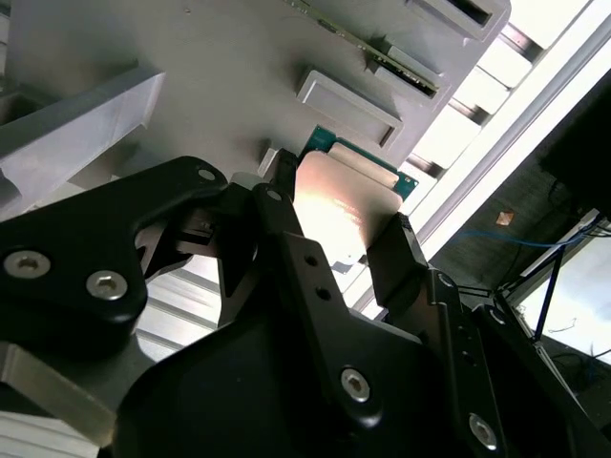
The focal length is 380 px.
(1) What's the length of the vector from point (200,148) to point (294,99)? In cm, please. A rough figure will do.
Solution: Roughly 6 centimetres.
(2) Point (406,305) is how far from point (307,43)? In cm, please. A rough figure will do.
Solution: I'd say 14 centimetres.
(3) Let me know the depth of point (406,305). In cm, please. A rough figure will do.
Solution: The depth is 12 centimetres.
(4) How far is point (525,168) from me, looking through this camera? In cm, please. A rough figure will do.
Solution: I'd estimate 114 centimetres.
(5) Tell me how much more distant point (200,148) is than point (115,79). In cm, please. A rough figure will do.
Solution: 5 centimetres, approximately.
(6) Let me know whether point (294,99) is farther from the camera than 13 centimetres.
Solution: Yes.
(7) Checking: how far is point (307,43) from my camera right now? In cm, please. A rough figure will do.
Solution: About 19 centimetres from the camera.
